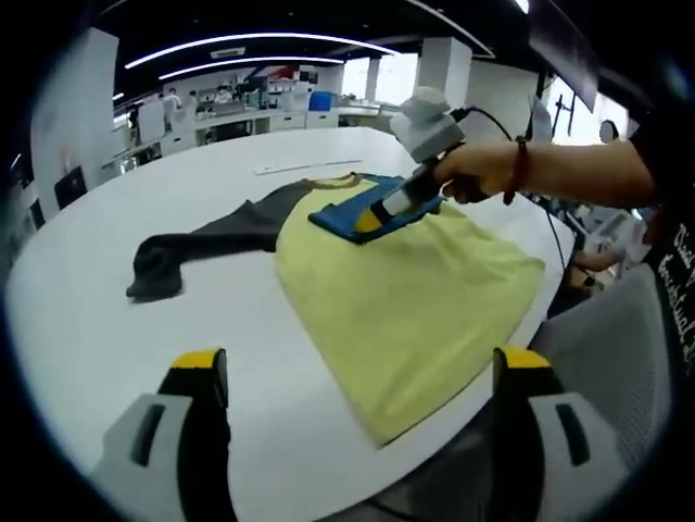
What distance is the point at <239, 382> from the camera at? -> 5.9in
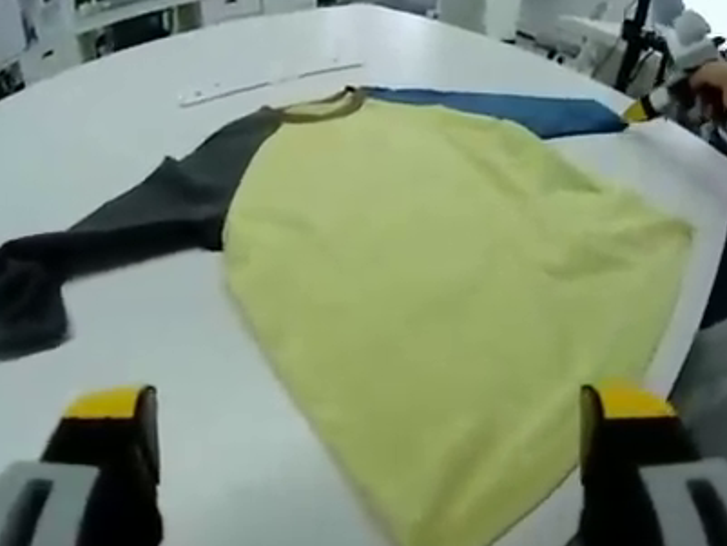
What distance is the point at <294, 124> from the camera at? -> 15.3in
